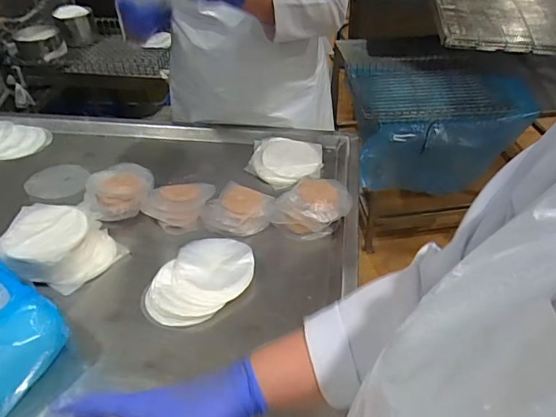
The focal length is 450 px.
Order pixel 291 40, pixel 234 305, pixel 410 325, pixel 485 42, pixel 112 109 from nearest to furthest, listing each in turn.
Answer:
pixel 410 325
pixel 234 305
pixel 291 40
pixel 485 42
pixel 112 109

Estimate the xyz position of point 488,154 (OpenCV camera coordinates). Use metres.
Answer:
(0.750, -0.192, 1.542)

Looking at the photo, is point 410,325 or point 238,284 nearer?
point 410,325

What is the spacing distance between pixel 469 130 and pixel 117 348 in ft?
4.213

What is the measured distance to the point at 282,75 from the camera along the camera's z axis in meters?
1.024

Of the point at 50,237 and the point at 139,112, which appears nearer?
the point at 50,237

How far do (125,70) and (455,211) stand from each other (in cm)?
134.1

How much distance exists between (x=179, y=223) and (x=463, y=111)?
3.643 feet

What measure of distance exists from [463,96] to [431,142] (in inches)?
10.23

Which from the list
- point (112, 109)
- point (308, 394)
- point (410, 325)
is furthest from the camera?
point (112, 109)

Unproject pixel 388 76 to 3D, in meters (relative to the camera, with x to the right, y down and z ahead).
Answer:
(0.423, -0.505, 1.688)

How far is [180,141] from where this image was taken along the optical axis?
3.588 ft

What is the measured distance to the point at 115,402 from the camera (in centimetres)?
39.6

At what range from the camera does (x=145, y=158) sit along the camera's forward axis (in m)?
1.085

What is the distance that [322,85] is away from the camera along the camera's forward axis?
108.9cm

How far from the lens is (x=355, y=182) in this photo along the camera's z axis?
926 mm

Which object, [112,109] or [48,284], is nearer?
[48,284]

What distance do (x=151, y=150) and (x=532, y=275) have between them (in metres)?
1.004

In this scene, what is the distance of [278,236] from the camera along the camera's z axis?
2.726 ft

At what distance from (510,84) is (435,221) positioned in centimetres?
60.1

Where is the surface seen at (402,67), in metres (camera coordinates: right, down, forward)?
(0.489, -0.550, 1.719)

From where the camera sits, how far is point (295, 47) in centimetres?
98.7

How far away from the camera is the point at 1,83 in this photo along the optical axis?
1.563 m
